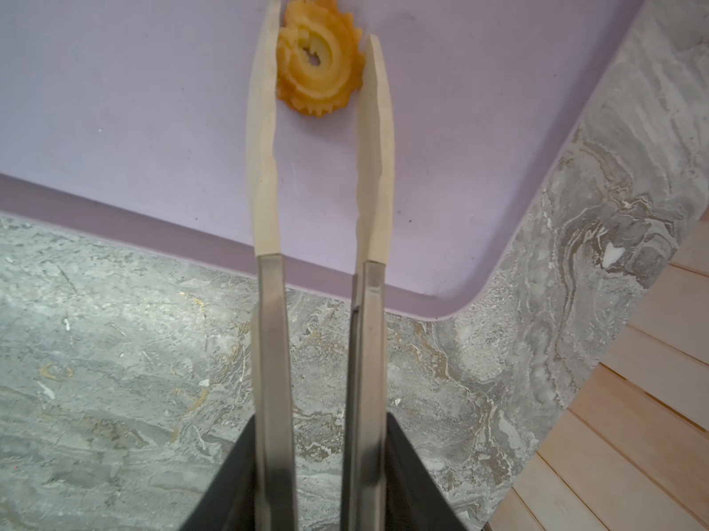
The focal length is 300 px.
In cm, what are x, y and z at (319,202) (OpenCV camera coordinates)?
(-1.9, -3.1, 15.2)

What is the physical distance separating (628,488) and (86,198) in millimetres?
503

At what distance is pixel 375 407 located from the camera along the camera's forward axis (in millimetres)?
73

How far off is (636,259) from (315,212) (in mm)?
265

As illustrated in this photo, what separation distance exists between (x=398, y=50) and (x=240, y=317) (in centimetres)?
14.9

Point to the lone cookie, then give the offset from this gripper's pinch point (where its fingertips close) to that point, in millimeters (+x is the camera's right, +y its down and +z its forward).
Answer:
[319, 60], offset (-9, -127, 24)

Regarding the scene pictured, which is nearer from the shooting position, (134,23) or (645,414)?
(134,23)

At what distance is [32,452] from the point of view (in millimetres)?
152

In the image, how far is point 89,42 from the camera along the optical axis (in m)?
0.099

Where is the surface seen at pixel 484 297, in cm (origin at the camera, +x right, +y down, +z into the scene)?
(9.1, 2.1, 22.3)

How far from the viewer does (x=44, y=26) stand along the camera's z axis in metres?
0.093

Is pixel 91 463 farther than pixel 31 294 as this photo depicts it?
Yes

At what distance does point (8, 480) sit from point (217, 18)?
0.258m

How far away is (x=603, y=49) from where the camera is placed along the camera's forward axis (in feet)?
0.549

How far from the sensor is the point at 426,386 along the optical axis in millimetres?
239

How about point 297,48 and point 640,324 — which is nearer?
point 297,48

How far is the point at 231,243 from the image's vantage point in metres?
0.143

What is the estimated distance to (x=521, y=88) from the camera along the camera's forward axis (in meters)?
0.164
